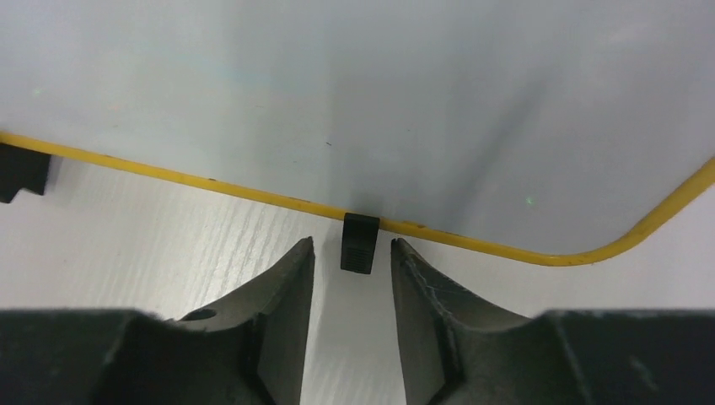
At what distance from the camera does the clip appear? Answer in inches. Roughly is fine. Approx. 6 inches.
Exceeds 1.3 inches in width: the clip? No.
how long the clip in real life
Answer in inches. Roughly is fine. Approx. 1 inch.
